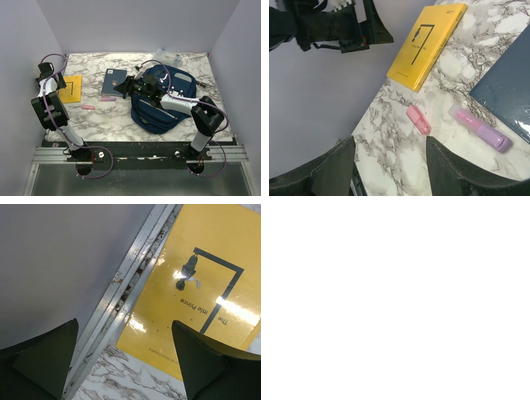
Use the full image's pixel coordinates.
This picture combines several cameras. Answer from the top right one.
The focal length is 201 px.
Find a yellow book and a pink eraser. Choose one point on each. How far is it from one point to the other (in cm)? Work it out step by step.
Yellow book: at (429, 39), depth ≈ 47.3 cm
Pink eraser: at (418, 119), depth ≈ 41.0 cm
Difference across the image ≈ 19.0 cm
Depth difference = 47.3 − 41.0 = 6.3 cm
Distance = √(difference across the image² + depth difference²) = √(19.0² + 6.3²) = 20.0 cm
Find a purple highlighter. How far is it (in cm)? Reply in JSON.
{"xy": [480, 128], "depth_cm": 29.8}
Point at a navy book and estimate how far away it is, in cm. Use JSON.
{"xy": [529, 88], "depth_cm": 26.2}
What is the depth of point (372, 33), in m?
0.420
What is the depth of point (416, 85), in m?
0.454
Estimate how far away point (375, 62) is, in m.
0.599
